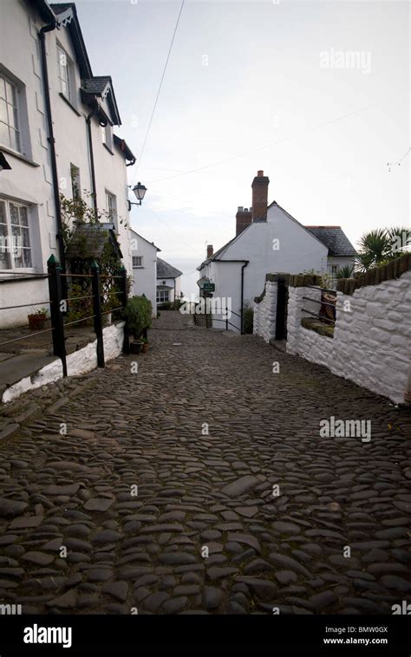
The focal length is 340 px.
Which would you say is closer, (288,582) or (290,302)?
(288,582)

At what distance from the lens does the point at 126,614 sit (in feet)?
5.25

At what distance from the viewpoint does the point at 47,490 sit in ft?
8.33

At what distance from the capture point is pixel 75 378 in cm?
526

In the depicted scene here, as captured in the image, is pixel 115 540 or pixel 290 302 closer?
pixel 115 540

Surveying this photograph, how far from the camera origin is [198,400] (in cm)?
486

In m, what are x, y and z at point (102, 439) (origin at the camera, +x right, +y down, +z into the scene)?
(-1.04, 1.13, 3.45)

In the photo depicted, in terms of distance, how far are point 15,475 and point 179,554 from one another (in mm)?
1553

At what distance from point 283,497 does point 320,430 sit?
137 cm

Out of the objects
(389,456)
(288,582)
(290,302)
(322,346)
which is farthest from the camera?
(290,302)

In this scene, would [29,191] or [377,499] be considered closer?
[377,499]

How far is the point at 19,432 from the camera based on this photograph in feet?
11.2

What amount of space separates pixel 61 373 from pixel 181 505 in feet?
10.9

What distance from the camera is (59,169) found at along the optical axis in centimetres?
852

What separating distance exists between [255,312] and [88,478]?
38.5ft

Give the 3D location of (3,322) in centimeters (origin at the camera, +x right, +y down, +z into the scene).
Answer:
(-401, -11, 677)

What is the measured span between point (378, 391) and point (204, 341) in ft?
27.0

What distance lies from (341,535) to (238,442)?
142 centimetres

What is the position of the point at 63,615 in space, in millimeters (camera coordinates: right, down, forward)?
(-667, 1352, 1603)

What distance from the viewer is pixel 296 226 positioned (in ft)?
69.4

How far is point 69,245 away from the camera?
28.5ft

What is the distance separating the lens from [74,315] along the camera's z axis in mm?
7160

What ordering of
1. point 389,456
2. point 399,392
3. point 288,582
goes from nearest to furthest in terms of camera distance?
1. point 288,582
2. point 389,456
3. point 399,392
